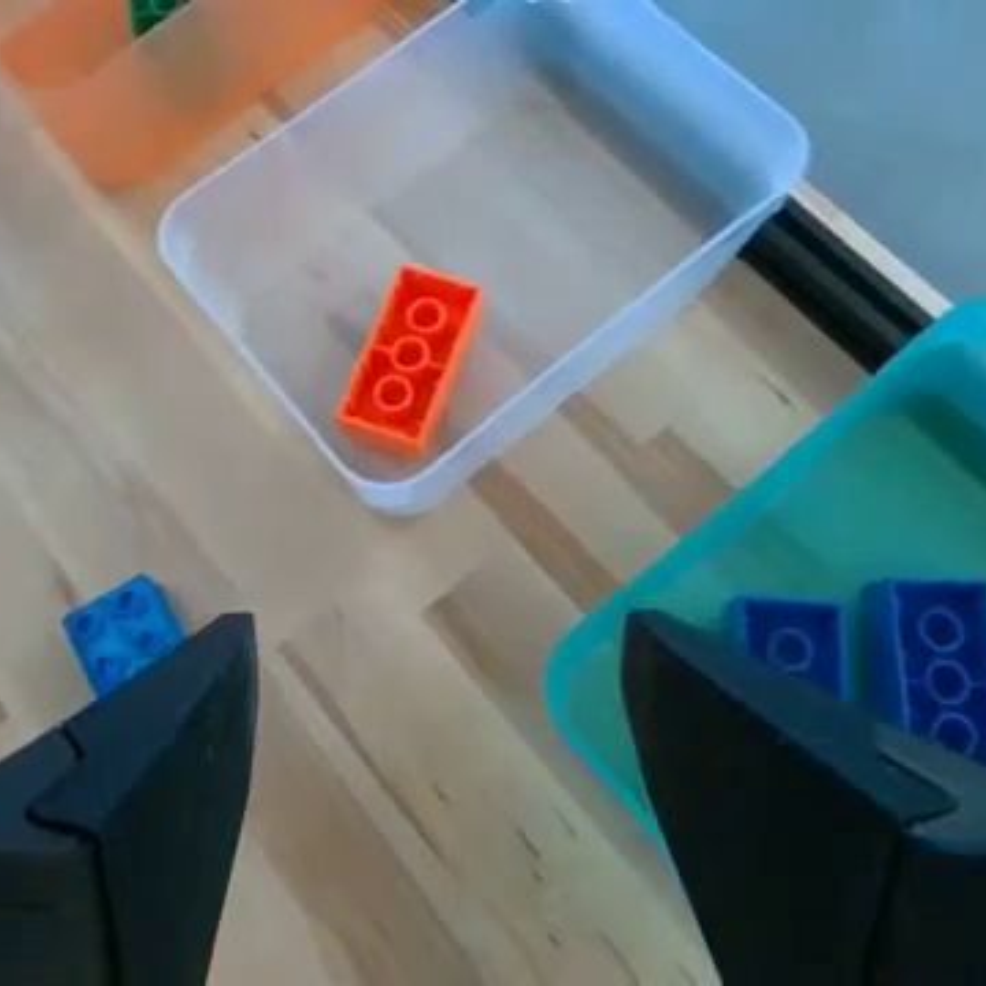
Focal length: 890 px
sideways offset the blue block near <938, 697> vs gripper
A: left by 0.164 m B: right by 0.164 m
B
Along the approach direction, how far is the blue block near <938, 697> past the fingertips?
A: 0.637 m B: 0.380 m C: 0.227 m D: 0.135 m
D
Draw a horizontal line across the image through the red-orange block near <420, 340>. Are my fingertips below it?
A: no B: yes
B
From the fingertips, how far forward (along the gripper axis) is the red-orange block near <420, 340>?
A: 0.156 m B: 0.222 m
B
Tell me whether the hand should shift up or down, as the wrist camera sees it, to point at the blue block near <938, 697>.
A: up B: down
B
